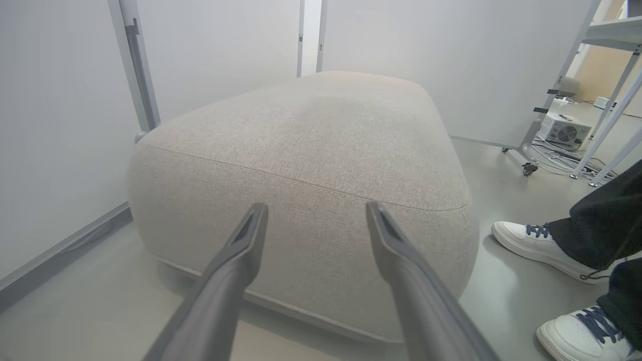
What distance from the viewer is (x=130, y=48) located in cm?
56.7

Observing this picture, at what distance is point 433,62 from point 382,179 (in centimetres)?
113.4

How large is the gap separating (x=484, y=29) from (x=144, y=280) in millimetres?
1503

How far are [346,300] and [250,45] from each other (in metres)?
1.023

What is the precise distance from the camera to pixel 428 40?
113.6 cm

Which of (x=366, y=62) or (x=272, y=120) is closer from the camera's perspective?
(x=272, y=120)

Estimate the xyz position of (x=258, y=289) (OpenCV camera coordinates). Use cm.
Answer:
(-9.4, 17.9, 38.1)

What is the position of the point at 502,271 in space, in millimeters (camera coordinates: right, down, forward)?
(473, 250, 616)

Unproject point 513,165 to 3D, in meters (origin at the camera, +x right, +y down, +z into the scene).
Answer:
(0.985, -0.044, 1.220)

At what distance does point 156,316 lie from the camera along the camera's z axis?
46.0cm

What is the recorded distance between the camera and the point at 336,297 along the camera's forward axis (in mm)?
331

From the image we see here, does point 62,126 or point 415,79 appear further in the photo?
point 415,79

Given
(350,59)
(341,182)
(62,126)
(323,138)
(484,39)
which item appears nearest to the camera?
(341,182)

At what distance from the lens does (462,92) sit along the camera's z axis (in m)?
1.191

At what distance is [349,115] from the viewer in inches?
17.64

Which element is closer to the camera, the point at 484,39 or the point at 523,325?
the point at 523,325

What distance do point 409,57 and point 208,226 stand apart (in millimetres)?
1222

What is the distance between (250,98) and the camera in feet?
1.721

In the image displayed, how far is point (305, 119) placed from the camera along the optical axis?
1.362 ft

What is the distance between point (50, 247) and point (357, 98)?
0.744 m

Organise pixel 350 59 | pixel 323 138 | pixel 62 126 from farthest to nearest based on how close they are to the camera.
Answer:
1. pixel 350 59
2. pixel 62 126
3. pixel 323 138

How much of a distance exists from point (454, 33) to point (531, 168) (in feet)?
2.356

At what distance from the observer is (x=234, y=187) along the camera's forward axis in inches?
12.73
